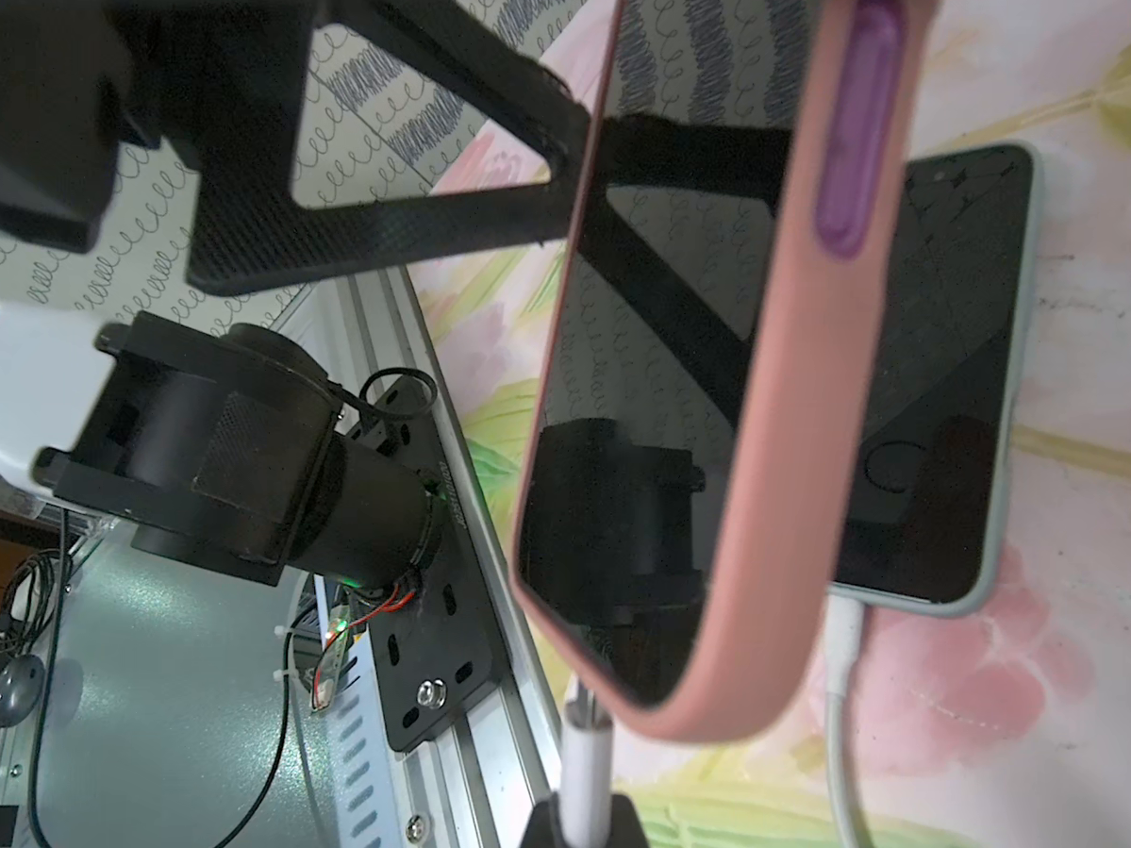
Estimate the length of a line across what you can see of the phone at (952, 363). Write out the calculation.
Physical size ≈ 15.1 cm
Opposite edges: (909, 609), (990, 147)
Size in the image = √((990 − 909)² + (609 − 147)²) = 469 px
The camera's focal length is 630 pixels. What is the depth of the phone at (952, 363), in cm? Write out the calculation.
Distance = focal length × physical size / size in the image = 630 × 15.1 / 469 = 20.3 cm
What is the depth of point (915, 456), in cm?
19.8
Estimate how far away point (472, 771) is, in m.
0.272
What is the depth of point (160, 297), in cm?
51.6
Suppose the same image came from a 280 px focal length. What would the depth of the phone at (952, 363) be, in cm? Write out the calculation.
Distance = focal length × physical size / size in the image = 280 × 15.1 / 469 = 9.0 cm
